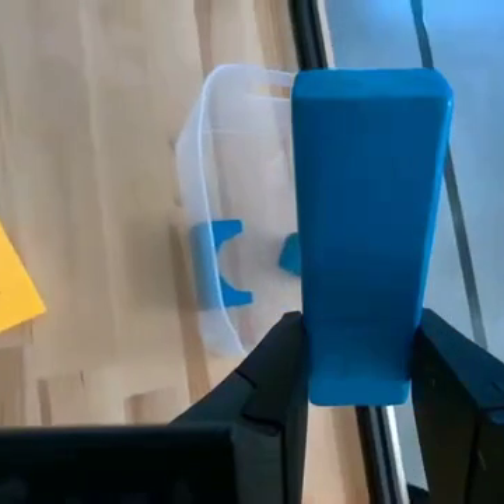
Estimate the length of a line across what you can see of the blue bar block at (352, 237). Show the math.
True size ≈ 2.4 cm
Endpoints: (300, 238), (432, 236)
Size in the image = √((432 − 300)² + (238 − 236)²) = 132 px
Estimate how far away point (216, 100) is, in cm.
36.8
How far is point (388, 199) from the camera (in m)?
0.078
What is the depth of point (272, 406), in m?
0.064
